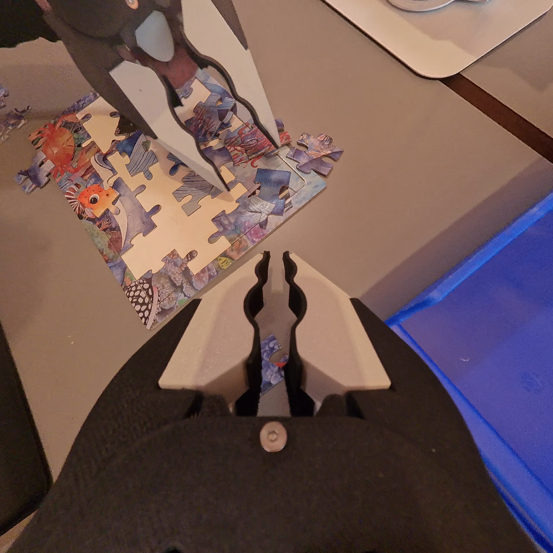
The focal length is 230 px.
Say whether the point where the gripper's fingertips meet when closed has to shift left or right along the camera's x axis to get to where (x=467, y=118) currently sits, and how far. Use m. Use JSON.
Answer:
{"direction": "right", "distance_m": 0.181}

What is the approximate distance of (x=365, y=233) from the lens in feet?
0.680

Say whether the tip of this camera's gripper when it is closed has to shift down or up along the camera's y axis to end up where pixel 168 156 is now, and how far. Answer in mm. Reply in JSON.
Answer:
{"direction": "up", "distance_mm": 116}

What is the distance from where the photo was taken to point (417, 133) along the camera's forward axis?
0.732ft

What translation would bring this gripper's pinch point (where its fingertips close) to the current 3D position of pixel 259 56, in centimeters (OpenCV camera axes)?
(-2.0, -24.1, 11.8)

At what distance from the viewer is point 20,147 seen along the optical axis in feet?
0.935

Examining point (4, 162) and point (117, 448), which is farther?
point (4, 162)

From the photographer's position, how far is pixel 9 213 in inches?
10.38

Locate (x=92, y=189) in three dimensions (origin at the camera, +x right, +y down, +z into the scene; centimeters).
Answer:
(-20.2, -9.6, 25.4)

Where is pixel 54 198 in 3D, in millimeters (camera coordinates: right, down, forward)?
(-249, -88, 261)

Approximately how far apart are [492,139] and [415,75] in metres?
0.103

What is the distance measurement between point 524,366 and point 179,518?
0.235m

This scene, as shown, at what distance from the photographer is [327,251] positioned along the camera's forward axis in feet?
0.682

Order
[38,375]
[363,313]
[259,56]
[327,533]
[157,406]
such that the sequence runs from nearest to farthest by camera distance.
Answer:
[327,533] < [157,406] < [363,313] < [38,375] < [259,56]

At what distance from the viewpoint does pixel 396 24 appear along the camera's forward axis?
25.2cm

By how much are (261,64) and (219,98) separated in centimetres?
6.3

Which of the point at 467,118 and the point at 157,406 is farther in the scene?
the point at 467,118

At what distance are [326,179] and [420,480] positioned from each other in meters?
0.225

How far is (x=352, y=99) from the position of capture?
9.50 inches

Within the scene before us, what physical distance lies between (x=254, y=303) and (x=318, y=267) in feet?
0.381

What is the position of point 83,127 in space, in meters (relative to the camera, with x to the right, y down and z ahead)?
(-0.232, -0.179, 0.279)

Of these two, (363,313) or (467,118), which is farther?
(467,118)

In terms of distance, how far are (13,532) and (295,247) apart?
327mm

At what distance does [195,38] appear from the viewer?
0.484 ft

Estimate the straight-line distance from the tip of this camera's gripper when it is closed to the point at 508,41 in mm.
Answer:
333

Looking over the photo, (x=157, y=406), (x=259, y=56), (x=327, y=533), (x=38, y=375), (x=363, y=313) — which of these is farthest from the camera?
(x=259, y=56)

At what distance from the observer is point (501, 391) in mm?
166
